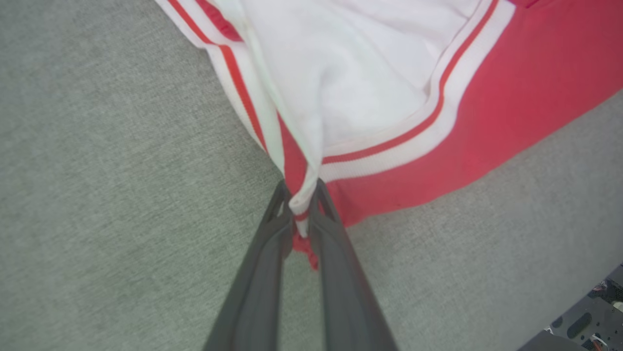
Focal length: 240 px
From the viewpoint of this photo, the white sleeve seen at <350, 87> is 4 inches away.
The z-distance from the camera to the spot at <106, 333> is 4 inches.
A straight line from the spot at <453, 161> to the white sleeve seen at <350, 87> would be 3 inches long.
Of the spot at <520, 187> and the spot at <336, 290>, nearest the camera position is the spot at <336, 290>.
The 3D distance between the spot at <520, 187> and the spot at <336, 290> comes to 6 inches.
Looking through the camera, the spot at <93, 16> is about 5 inches away.
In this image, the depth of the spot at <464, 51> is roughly 5 inches.
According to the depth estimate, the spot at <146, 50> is 5 inches from the camera.
